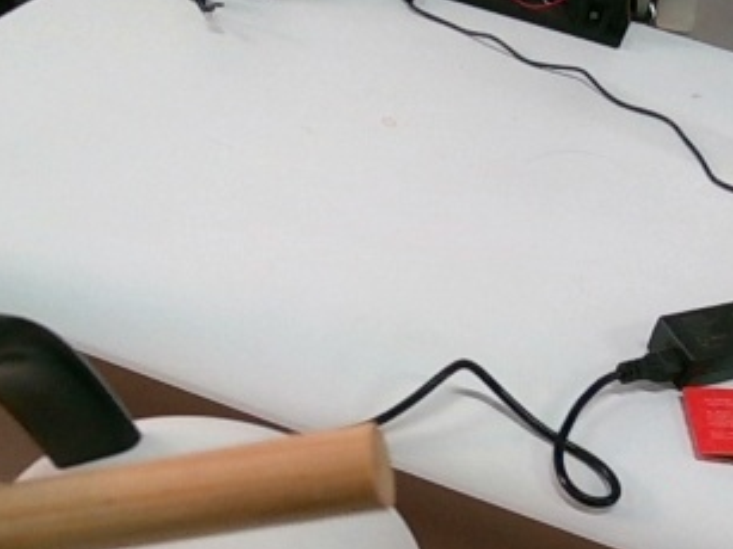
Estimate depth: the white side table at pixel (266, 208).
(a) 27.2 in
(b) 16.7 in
a
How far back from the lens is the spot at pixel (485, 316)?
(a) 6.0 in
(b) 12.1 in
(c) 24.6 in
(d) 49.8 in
c
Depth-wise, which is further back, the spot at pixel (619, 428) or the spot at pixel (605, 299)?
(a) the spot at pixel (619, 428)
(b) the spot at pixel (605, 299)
b
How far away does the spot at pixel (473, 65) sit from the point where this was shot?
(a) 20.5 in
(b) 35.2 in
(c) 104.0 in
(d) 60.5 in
b
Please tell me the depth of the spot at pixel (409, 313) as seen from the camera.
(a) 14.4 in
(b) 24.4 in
b
